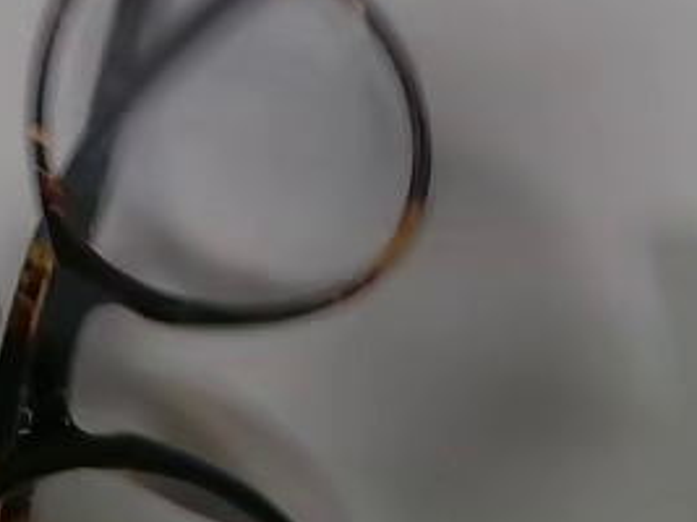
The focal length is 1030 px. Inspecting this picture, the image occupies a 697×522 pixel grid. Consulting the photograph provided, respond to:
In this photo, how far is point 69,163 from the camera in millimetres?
129

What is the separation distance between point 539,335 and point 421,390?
0.049 feet

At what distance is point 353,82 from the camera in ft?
0.439

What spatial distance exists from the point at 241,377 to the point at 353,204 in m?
0.025

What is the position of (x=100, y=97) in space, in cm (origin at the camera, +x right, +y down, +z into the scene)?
(-3.3, -2.1, 13.3)

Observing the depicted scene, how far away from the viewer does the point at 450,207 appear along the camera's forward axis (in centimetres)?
12.7

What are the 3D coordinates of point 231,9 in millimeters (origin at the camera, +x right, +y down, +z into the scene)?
(-16, -34, 138)

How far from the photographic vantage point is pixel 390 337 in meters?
0.121

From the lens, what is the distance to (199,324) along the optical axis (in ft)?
0.398

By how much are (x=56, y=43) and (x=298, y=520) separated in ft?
0.232

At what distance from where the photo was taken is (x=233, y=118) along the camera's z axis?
0.433 feet

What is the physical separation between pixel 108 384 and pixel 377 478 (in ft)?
0.107

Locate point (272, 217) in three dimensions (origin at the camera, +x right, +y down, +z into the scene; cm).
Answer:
(-1.0, -0.5, 12.7)

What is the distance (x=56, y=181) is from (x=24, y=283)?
0.014m

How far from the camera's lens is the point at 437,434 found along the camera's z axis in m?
0.116

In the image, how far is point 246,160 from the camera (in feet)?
0.426

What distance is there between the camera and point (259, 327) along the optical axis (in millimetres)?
121
